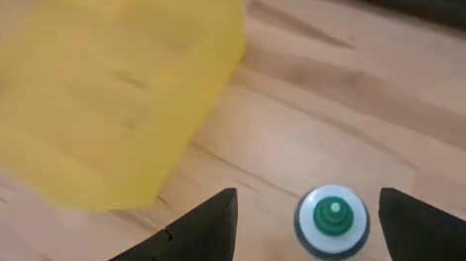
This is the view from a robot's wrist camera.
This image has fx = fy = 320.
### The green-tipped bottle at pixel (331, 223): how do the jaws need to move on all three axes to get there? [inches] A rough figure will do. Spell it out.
right one inch, then down two inches, then forward three inches

